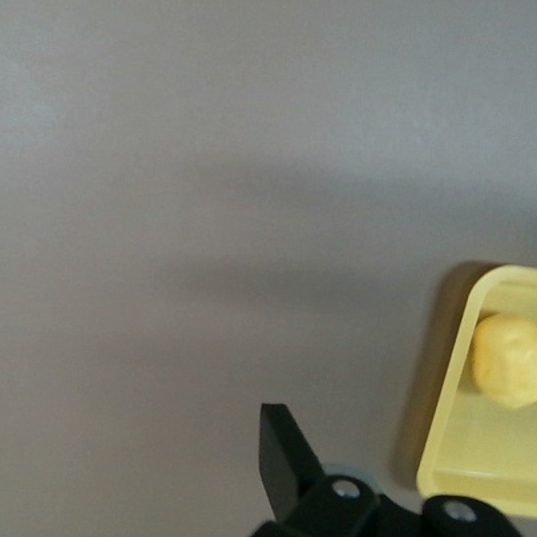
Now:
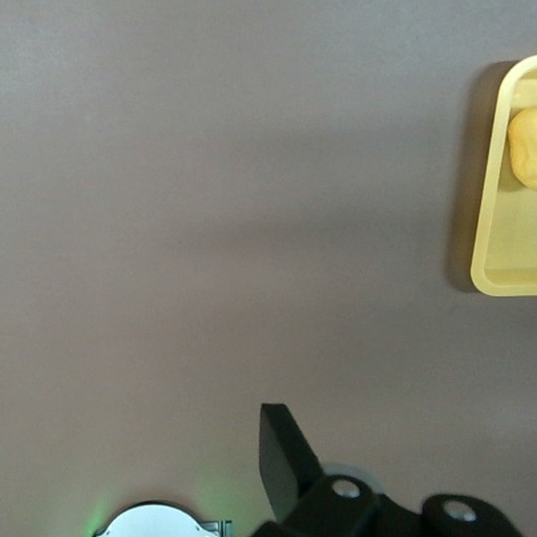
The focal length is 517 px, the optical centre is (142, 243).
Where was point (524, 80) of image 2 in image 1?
[498, 286]
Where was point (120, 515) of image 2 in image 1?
out of view
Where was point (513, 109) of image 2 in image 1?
[483, 311]
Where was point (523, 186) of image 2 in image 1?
[482, 394]
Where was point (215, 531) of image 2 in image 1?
out of view
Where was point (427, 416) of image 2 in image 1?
out of view
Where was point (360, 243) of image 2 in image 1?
[304, 423]
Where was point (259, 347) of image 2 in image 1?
[178, 516]
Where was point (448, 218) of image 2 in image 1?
[401, 412]
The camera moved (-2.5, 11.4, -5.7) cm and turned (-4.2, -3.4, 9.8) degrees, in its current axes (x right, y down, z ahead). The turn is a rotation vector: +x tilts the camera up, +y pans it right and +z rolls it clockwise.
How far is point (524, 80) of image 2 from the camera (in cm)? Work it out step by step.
Match in image 1: (498, 286)
Lens distortion: small
Without the rotation = (498, 286) rotated by (4.2, 3.4, -9.8) degrees = (544, 183)
Shift in y = 183 − 80 = 103 px
Pixels from centre = 183 − 243 = -60 px
Depth = (focal length × move down − pixels from centre × move ahead) ÷ shift = (517 × 11.4 − (-60) × (-5.7)) ÷ 103 = (5893.8 − 342) ÷ 103 = 5551.8 ÷ 103 = 53.9 cm
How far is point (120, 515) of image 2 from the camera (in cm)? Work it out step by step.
Match in image 1: out of view, so can't triangulate
Depth by eye ≈ 69.5 cm
